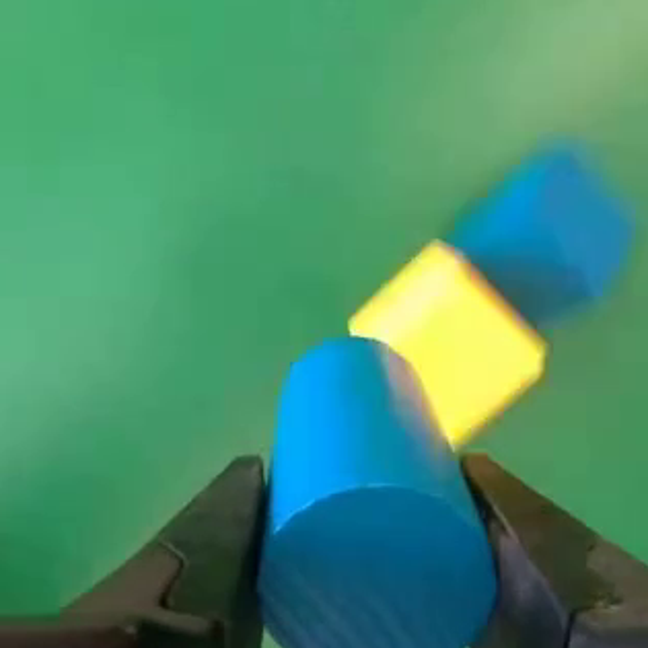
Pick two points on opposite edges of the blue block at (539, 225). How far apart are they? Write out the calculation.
Real size: about 3.8 cm
Edge pixels: (501, 184), (602, 293)
Apparent size = sqrt((602 - 501)^2 + (293 - 184)^2) = 149 px
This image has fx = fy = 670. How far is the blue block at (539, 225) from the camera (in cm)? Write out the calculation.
Depth = focal length * real size / apparent size = 670 * 3.8 / 149 = 17.1 cm
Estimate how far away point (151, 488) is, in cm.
19.5
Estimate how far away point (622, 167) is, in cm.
16.6
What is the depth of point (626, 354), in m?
0.18
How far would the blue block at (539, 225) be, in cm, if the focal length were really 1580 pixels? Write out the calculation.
Depth = focal length * real size / apparent size = 1580 * 3.8 / 149 = 40.3 cm
